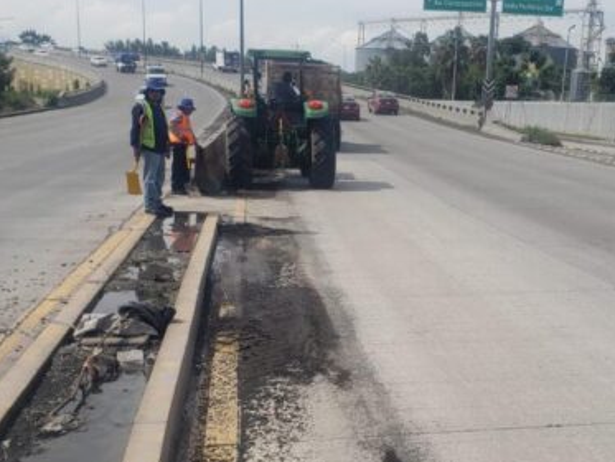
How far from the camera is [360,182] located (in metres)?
16.5

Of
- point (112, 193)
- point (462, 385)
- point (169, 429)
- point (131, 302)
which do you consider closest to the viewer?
point (169, 429)

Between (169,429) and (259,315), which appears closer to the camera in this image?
(169,429)

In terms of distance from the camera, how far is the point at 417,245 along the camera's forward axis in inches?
382

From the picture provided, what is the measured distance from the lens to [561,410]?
4670 millimetres

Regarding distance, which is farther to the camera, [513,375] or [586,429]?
[513,375]

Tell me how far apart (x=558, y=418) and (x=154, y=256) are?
5018mm

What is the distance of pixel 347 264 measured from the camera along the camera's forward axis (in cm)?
861

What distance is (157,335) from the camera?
5688 mm

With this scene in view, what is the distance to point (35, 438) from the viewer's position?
4.24 meters

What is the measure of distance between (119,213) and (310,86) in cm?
897

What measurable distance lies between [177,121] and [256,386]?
28.3 ft

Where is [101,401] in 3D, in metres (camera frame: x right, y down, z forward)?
(-1.19, 0.99, 4.72)

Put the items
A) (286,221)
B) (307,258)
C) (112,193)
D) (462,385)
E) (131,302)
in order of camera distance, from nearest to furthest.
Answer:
(462,385) → (131,302) → (307,258) → (286,221) → (112,193)

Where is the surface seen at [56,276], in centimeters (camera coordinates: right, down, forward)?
(-236, 43, 775)

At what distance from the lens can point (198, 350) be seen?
18.8 ft

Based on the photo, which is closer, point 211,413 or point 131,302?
point 211,413

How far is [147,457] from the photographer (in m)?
3.75

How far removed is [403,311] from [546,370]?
1.71 metres

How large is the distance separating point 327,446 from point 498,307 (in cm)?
312

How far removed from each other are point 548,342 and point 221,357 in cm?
246

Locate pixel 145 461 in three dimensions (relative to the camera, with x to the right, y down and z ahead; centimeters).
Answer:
(-74, 106, 373)

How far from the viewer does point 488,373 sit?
528 centimetres
